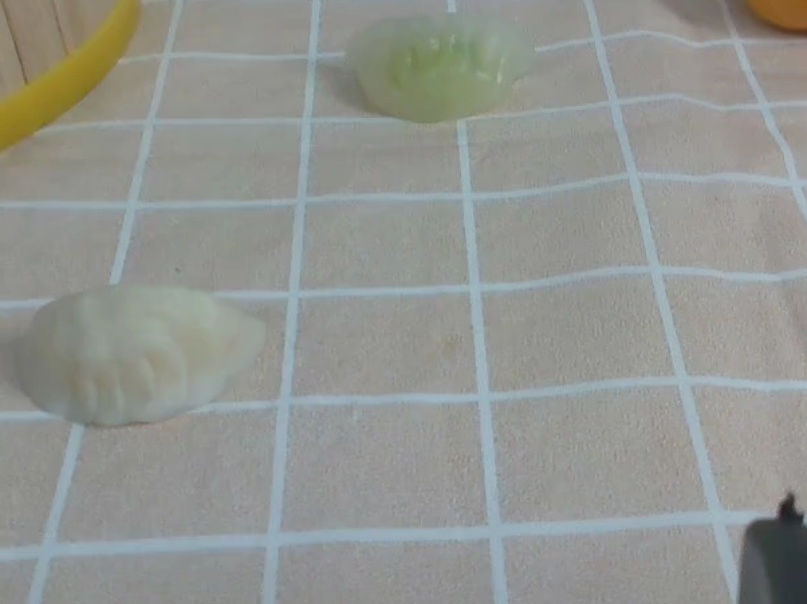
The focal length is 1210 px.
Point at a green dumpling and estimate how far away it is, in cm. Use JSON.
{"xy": [436, 66], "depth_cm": 37.5}
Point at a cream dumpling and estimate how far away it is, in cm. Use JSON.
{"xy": [137, 352], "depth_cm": 28.3}
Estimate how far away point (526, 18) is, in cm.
42.1
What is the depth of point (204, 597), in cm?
25.4
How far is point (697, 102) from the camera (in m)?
0.382
